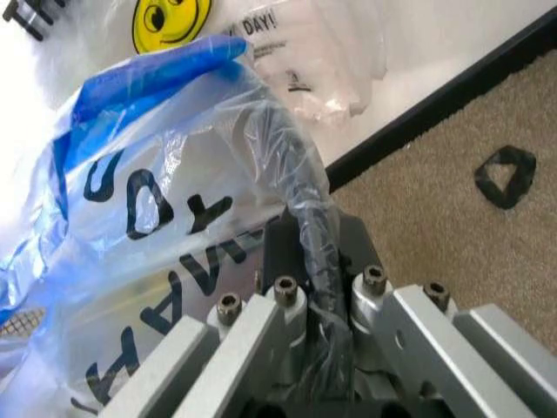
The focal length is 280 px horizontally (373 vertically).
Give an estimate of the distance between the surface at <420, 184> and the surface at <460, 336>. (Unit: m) Approximately 0.434 m.
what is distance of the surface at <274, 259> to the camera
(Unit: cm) That's 9.8 cm.
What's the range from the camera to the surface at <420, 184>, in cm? 45.2 cm or so.
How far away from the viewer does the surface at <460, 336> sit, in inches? Depth: 2.6 in.
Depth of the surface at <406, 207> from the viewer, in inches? Around 17.9 in.
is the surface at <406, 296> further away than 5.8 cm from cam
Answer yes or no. Yes
